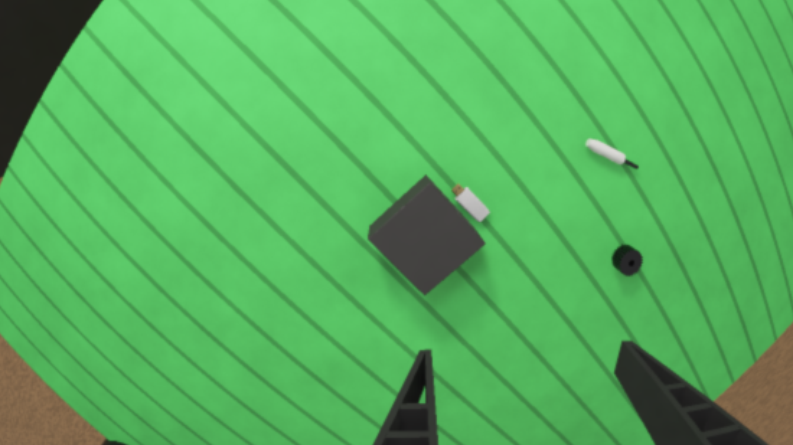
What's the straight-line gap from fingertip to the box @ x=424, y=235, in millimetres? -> 184 mm
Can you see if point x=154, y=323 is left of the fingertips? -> Yep
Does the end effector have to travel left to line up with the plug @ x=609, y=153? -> Nope
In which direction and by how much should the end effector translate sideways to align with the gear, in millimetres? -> 150 mm to the right
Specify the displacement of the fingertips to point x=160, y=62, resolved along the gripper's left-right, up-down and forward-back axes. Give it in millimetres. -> 237 mm to the left, 124 mm up, 210 mm forward
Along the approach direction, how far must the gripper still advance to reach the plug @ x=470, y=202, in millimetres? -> 215 mm
